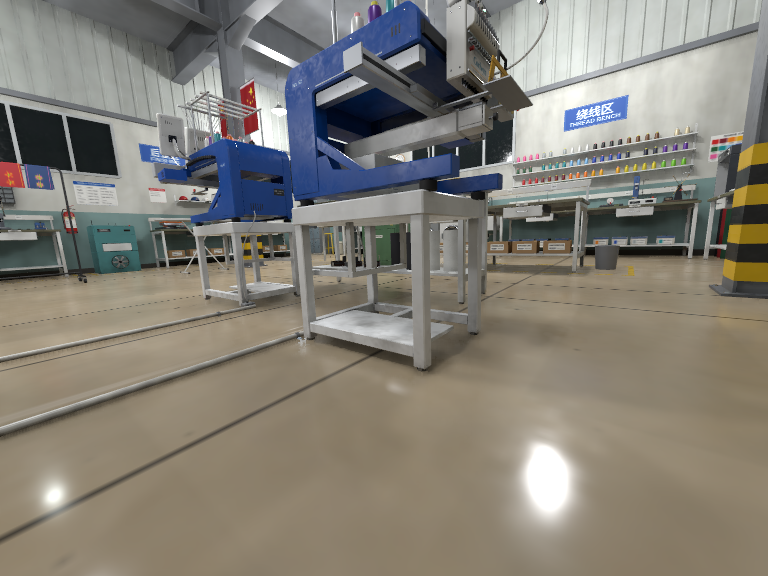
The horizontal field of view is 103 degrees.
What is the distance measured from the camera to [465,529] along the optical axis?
1.618 ft

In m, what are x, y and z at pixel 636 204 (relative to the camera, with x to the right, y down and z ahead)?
(3.783, -1.251, 4.589)

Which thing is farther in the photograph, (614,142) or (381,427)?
(614,142)

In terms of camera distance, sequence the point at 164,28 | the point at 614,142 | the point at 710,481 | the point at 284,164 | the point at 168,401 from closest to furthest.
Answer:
the point at 710,481 < the point at 168,401 < the point at 284,164 < the point at 614,142 < the point at 164,28

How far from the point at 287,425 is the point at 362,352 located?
0.52 m

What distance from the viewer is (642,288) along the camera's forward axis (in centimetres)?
237.2

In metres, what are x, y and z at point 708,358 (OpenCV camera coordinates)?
(1.152, 0.250, 1.088)

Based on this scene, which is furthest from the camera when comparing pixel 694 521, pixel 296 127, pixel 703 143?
pixel 703 143

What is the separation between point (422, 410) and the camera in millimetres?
833

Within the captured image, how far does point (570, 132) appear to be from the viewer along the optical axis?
548.3 centimetres

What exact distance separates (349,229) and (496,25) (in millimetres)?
7145

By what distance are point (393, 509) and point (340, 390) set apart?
45.8cm

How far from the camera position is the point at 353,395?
927 mm

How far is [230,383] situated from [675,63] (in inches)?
277.30

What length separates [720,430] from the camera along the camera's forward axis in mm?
706

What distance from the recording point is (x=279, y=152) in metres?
2.37

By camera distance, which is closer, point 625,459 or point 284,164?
point 625,459

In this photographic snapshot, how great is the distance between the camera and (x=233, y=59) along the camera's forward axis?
5303mm

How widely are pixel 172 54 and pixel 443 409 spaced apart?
30.530 feet

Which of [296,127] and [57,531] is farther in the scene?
[296,127]

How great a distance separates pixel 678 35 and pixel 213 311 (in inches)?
281.62

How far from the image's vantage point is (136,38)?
6.20m

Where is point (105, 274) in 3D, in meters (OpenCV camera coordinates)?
(-4.984, -0.242, 5.481)
